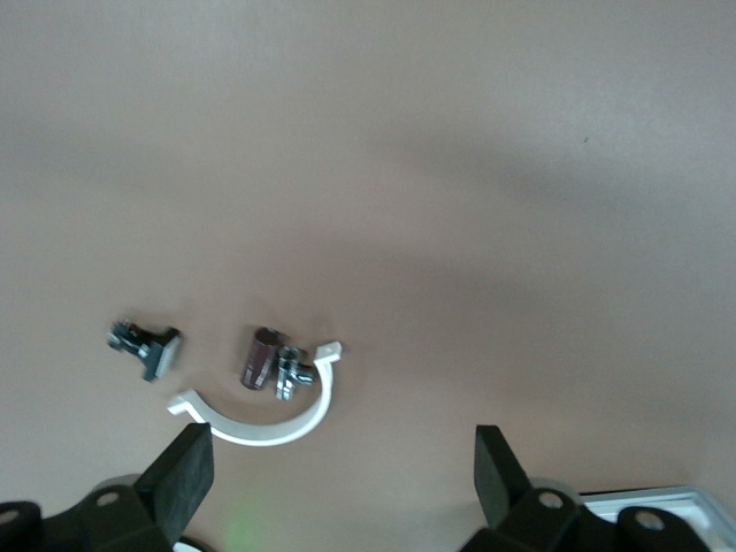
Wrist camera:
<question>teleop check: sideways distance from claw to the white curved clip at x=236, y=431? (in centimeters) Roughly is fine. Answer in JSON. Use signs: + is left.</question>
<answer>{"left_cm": 14}</answer>
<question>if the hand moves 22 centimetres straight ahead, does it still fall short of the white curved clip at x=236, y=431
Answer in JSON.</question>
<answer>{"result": true}</answer>
